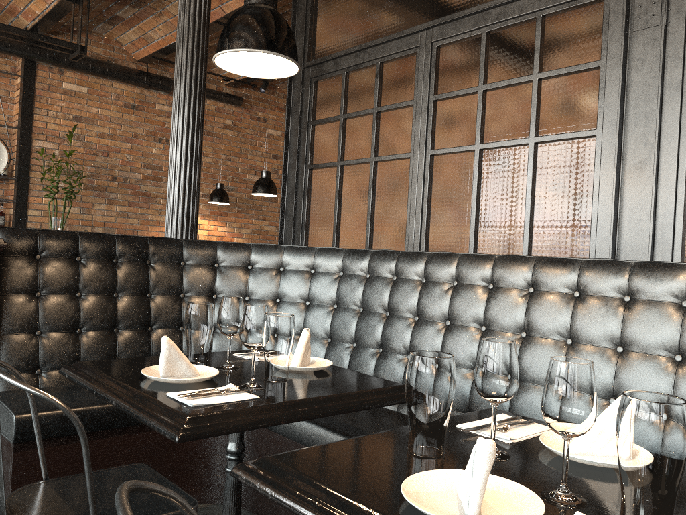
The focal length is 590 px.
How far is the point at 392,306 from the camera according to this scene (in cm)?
278

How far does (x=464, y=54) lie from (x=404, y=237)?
1035 mm

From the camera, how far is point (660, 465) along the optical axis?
0.90 m

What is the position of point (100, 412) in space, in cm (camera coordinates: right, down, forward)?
(-98, 63, 240)

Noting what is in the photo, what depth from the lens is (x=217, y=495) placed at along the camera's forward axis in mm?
2714

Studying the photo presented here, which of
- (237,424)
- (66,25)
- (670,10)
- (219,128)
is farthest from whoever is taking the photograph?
(219,128)

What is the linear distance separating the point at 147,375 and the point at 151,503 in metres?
0.35

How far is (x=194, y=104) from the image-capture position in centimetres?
370

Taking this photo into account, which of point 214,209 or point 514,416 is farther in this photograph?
point 214,209

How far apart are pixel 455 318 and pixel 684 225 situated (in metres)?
0.96

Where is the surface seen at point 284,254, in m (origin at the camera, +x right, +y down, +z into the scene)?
(-0.32, -0.02, 3.25)

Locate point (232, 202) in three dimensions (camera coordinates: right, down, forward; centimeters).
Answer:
(-159, -79, 854)

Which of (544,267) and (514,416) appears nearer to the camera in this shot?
(514,416)

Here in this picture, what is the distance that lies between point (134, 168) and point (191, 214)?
4.28 metres

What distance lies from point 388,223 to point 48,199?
16.5 ft

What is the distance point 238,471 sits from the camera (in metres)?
1.16

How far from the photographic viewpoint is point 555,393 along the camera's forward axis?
102cm

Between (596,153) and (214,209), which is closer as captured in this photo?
(596,153)

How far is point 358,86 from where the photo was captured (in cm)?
376

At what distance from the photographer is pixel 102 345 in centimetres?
286

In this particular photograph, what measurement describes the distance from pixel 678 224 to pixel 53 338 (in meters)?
2.71

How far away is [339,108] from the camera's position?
389cm

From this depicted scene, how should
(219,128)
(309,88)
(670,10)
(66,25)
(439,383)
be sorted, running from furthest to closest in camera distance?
1. (219,128)
2. (66,25)
3. (309,88)
4. (670,10)
5. (439,383)
